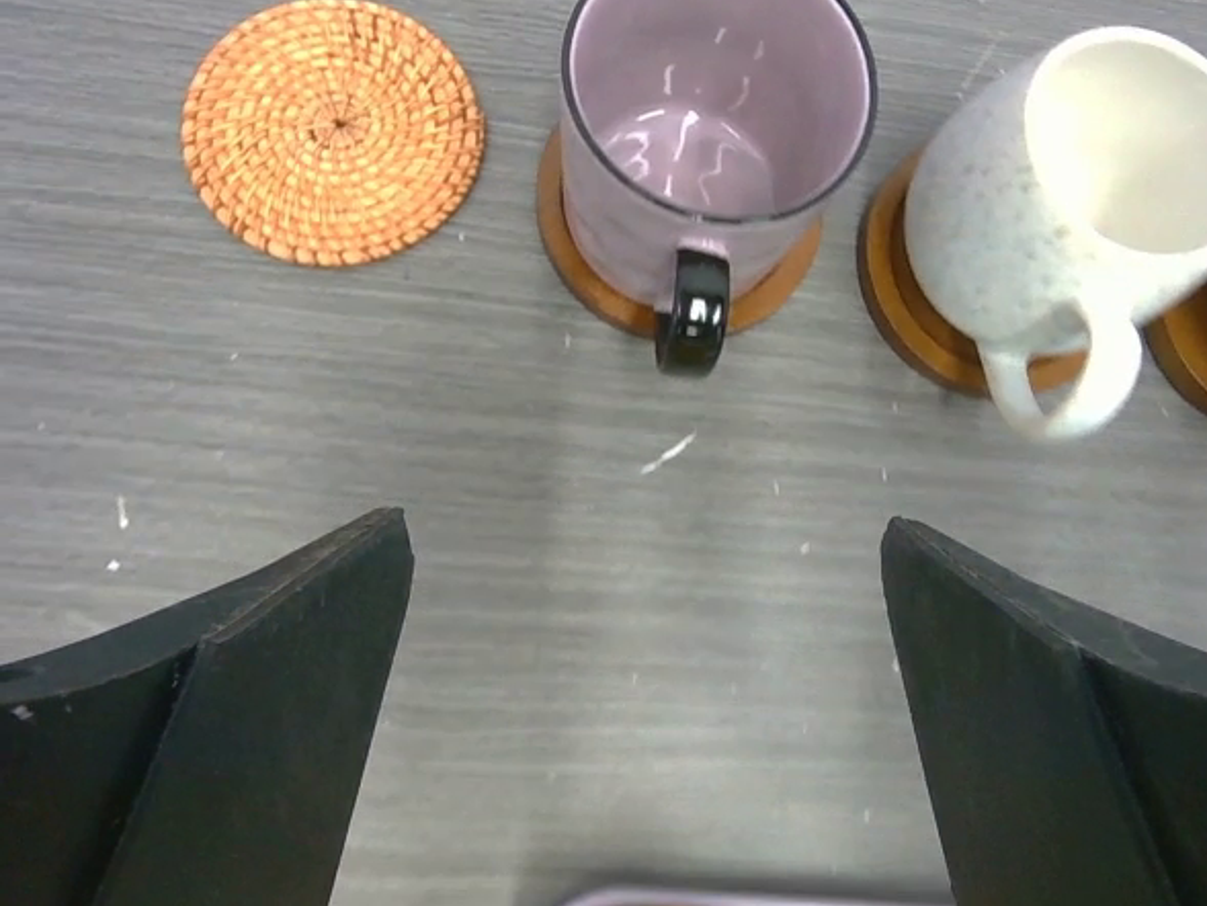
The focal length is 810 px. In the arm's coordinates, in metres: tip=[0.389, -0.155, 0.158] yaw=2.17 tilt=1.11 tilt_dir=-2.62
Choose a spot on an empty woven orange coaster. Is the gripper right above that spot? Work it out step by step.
Empty woven orange coaster: at (335, 128)
Going straight down, the gripper lands at: (586, 570)
Error right in the picture ≈ -0.099 m
Error up in the picture ≈ 0.157 m
Picture right, in the arm's axes = (cos(yaw), sin(yaw)) = (cos(2.17), sin(2.17)) = (-0.564, 0.826)
Picture up, in the arm's axes = (-sin(yaw), cos(yaw)) = (-0.826, -0.564)
Move = error right · picture right + error up · picture up = -0.099 · (-0.564, 0.826) + 0.157 · (-0.826, -0.564) = (-0.074, -0.170) m
New position = tip + move = (0.389, -0.155) + (-0.074, -0.170) = (0.315, -0.325) m
Length of the move = √((-0.074)² + (-0.170)²) = 0.185 m
Lined up (within 0.02 m)? 0.185 ≥ 0.02, so no
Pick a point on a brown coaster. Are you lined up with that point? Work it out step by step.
Brown coaster: at (597, 281)
Going straight down, the gripper lands at: (586, 570)
Error right in the picture ≈ -0.001 m
Error up in the picture ≈ 0.101 m
Picture right, in the arm's axes = (cos(yaw), sin(yaw)) = (cos(2.17), sin(2.17)) = (-0.564, 0.826)
Picture up, in the arm's axes = (-sin(yaw), cos(yaw)) = (-0.826, -0.564)
Move = error right · picture right + error up · picture up = -0.001 · (-0.564, 0.826) + 0.101 · (-0.826, -0.564) = (-0.083, -0.058) m
New position = tip + move = (0.389, -0.155) + (-0.083, -0.058) = (0.306, -0.213) m
Length of the move = √((-0.083)² + (-0.058)²) = 0.101 m
Lined up (within 0.02 m)? 0.101 ≥ 0.02, so no
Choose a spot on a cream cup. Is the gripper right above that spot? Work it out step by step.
Cream cup: at (1097, 179)
Going straight down, the gripper lands at: (586, 570)
Error right in the picture ≈ 0.165 m
Error up in the picture ≈ 0.132 m
Picture right, in the arm's axes = (cos(yaw), sin(yaw)) = (cos(2.17), sin(2.17)) = (-0.564, 0.826)
Picture up, in the arm's axes = (-sin(yaw), cos(yaw)) = (-0.826, -0.564)
Move = error right · picture right + error up · picture up = 0.165 · (-0.564, 0.826) + 0.132 · (-0.826, -0.564) = (-0.202, 0.062) m
New position = tip + move = (0.389, -0.155) + (-0.202, 0.062) = (0.187, -0.093) m
Length of the move = √((-0.202)² + 0.062²) = 0.211 m
Lined up (within 0.02 m)? 0.211 ≥ 0.02, so no
